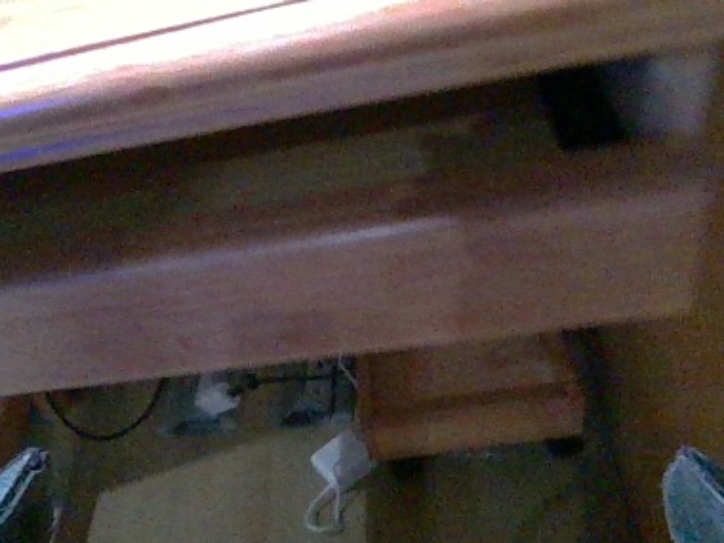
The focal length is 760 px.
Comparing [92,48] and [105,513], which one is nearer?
[92,48]

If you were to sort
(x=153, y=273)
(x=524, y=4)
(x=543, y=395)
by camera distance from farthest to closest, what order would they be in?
(x=543, y=395)
(x=153, y=273)
(x=524, y=4)

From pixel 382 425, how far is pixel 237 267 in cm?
70.2

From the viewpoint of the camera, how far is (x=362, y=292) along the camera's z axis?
207mm

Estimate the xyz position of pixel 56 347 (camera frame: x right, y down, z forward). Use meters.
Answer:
(-0.092, 0.023, 0.221)

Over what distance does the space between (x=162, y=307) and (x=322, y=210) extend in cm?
5.3

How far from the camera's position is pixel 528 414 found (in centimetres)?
86.9

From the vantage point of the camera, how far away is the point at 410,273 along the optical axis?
203mm

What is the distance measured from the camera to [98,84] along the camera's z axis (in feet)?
0.577

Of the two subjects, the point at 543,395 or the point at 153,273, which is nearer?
the point at 153,273

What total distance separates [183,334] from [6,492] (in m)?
0.133

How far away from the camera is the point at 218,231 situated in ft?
0.664

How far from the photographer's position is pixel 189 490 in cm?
94.7

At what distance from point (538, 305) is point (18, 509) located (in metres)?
0.153

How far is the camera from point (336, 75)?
0.172 metres

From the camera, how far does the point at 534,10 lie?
16.7cm

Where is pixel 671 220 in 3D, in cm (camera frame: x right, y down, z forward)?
(7.5, -1.2, 19.2)

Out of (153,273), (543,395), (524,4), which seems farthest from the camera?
(543,395)

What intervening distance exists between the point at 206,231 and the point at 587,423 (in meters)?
0.807

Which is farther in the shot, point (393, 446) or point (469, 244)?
point (393, 446)

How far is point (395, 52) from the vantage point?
0.558ft

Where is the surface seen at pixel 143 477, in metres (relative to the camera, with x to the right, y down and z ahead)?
(-0.288, 0.272, 0.969)

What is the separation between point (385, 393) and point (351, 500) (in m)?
0.138
